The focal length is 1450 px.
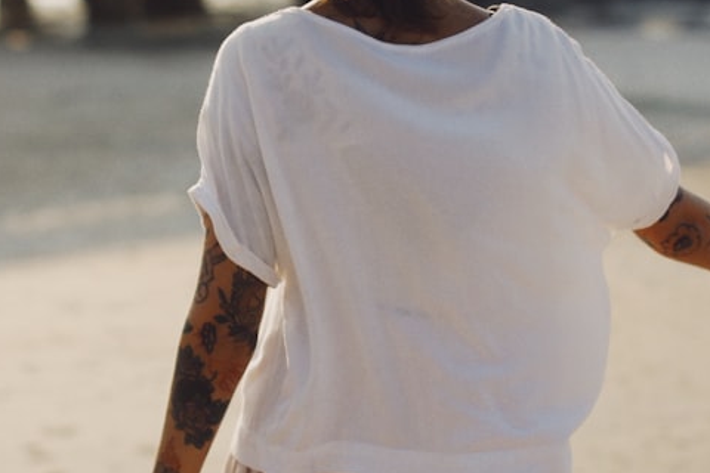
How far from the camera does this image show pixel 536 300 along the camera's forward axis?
1.72m

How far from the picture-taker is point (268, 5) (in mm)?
19569

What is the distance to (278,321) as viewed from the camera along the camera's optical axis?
5.96 feet

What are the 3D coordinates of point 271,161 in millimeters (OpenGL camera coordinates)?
(-96, 86, -1654)

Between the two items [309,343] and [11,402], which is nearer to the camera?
[309,343]

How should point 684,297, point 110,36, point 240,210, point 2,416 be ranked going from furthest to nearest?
point 110,36 → point 684,297 → point 2,416 → point 240,210

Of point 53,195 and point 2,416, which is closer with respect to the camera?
point 2,416

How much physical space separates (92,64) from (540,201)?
11441 mm

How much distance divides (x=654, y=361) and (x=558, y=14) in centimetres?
1342

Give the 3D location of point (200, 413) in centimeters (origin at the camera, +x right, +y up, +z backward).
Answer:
(-20, -22, -185)

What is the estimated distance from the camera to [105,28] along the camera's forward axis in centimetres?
1575

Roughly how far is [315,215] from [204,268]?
0.61 feet

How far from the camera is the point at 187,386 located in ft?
6.06

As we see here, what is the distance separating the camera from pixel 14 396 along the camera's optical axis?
4522 mm

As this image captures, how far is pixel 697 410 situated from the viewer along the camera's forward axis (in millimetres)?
4443

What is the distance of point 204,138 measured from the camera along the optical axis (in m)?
1.73

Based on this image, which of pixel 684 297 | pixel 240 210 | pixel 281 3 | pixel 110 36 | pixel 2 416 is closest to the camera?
pixel 240 210

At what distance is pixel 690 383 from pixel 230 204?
3264 millimetres

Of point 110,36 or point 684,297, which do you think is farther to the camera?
point 110,36

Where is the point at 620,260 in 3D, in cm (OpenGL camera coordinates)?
(113, -10, -619)

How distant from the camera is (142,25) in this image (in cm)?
1615

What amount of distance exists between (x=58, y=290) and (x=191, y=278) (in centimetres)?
54

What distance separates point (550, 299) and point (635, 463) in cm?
243
